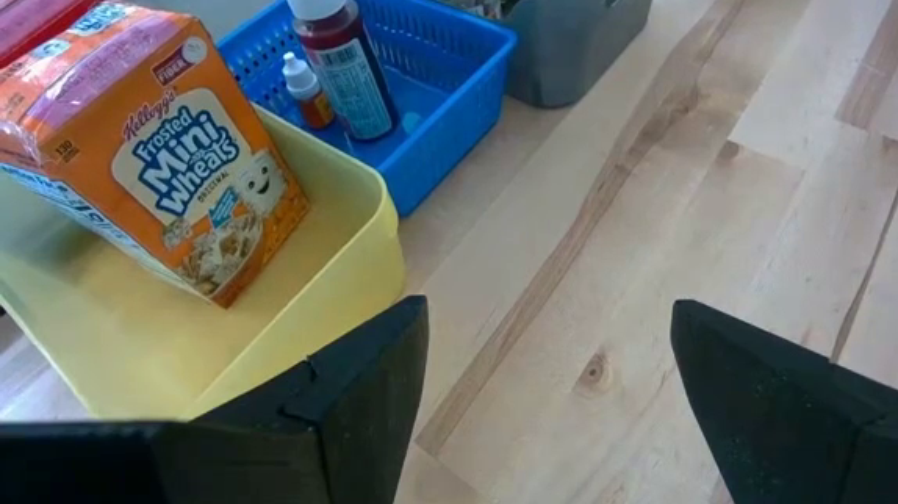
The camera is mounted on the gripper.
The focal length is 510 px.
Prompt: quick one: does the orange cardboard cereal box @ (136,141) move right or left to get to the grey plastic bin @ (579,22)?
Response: right

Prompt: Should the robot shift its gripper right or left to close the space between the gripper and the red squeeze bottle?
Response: left

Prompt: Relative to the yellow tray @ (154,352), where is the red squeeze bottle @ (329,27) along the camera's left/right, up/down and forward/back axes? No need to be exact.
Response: 9 cm right; 16 cm up; 0 cm forward

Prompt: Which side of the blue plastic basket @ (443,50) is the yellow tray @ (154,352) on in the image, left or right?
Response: left

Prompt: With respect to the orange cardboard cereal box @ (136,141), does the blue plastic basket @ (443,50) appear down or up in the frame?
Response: up

